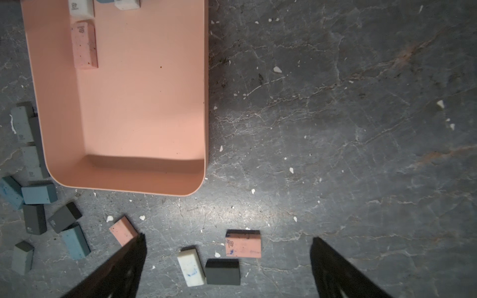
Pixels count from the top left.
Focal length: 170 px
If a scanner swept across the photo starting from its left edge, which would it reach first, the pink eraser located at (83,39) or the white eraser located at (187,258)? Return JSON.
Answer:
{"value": "the pink eraser"}
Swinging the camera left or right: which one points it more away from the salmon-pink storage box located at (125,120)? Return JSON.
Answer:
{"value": "right"}
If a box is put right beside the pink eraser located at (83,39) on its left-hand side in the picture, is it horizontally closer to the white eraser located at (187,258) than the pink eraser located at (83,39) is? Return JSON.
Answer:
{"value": "no"}
